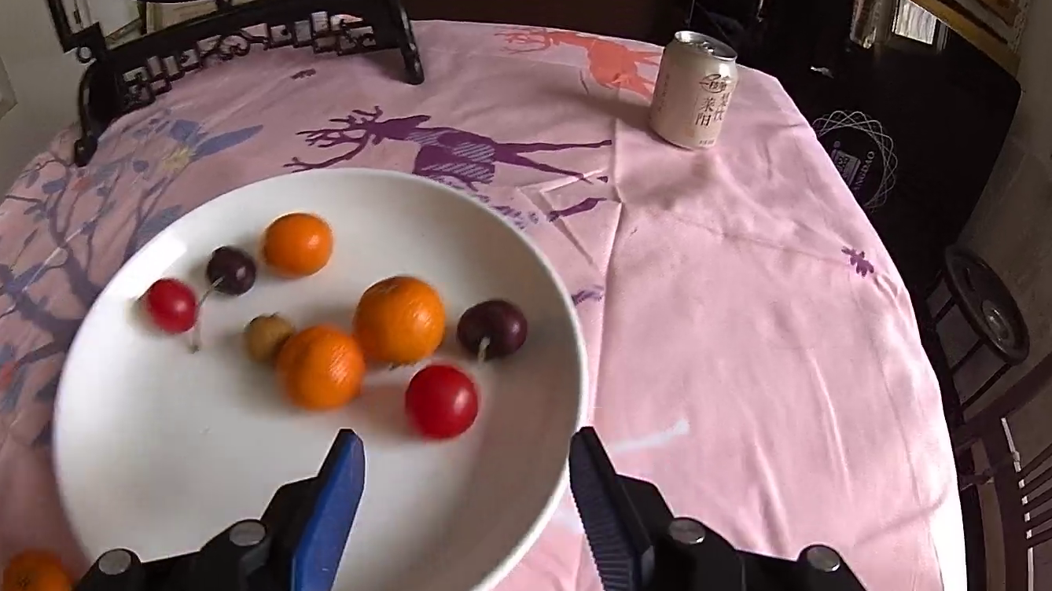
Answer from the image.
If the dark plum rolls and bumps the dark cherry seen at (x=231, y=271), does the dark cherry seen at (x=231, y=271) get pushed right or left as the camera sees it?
Left.

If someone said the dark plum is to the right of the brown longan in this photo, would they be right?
Yes.

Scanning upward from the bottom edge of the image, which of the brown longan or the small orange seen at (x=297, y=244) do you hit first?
The brown longan.

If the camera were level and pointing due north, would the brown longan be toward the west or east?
West.

